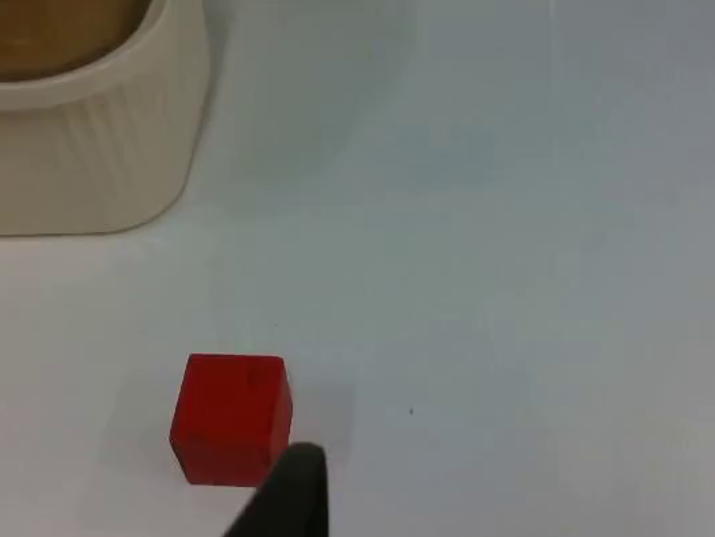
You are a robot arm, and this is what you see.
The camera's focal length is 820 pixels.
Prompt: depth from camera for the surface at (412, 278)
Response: About 0.516 metres from the camera.

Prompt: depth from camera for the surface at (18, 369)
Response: About 0.488 metres from the camera.

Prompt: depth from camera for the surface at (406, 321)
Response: About 0.494 metres from the camera.

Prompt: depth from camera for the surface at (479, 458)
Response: About 0.430 metres from the camera.

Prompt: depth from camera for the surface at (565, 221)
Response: About 0.543 metres from the camera.

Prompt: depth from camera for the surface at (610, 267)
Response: About 0.513 metres from the camera.

